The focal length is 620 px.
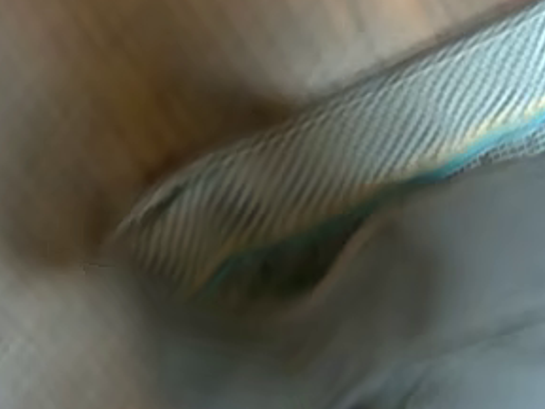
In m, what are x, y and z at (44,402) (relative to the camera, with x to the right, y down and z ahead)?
(-0.048, 0.042, 0.131)

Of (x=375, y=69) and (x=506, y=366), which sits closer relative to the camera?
(x=375, y=69)

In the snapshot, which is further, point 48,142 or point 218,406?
point 218,406

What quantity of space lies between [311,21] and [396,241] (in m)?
0.05

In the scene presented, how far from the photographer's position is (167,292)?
0.418ft

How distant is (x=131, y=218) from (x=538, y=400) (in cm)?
10.9

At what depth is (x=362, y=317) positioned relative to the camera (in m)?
0.14

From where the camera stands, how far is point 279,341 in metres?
0.14

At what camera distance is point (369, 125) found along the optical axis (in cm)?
12.3

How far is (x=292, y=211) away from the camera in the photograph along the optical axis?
0.414ft

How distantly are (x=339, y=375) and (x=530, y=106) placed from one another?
0.236 feet

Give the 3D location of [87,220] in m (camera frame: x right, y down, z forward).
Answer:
(-0.036, 0.003, 0.120)

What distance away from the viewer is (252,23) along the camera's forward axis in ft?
0.37

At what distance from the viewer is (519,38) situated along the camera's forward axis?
0.12 meters

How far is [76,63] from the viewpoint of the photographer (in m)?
0.11

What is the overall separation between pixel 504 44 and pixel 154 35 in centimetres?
6.9

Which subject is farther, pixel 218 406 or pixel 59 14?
pixel 218 406

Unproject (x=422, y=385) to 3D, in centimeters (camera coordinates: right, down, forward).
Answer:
(3.6, 4.3, 14.5)

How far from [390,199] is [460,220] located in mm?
17

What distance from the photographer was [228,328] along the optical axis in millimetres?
132

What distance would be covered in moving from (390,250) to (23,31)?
0.08 m
